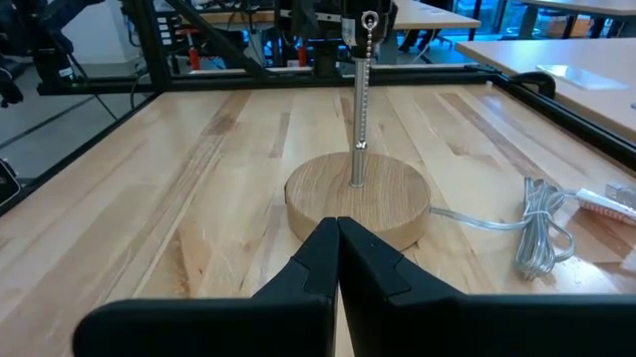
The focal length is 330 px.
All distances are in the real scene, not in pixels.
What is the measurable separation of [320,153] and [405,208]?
18.9 centimetres

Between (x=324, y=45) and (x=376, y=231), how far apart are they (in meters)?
0.514

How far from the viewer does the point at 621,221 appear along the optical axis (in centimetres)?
32.0

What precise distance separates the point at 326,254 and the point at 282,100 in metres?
0.600

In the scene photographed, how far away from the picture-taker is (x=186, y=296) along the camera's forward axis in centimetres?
25.8

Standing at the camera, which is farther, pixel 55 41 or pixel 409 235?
pixel 55 41

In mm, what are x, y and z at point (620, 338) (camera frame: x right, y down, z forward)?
(34, 18, 38)

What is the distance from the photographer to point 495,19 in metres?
4.073

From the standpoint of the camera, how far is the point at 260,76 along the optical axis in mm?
715

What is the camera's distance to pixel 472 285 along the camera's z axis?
0.261 m

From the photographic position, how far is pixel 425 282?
0.065m

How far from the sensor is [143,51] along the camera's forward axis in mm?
674

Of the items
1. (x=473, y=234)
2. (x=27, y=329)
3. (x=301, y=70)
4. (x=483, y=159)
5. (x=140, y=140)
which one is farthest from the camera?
(x=301, y=70)

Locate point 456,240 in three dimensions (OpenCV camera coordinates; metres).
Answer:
(0.128, 0.057, 0.304)

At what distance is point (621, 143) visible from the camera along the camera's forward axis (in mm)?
426

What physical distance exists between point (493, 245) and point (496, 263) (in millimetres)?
23

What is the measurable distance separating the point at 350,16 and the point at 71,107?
66.6 cm

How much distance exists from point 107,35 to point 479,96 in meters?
4.359

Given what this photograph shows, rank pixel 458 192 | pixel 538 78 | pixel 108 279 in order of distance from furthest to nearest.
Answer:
pixel 538 78 > pixel 458 192 > pixel 108 279

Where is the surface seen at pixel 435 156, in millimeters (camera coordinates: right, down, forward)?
(157, -29, 438)

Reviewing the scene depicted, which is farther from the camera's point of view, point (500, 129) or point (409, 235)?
point (500, 129)

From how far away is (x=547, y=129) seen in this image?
50.7 cm

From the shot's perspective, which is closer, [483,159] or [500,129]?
[483,159]
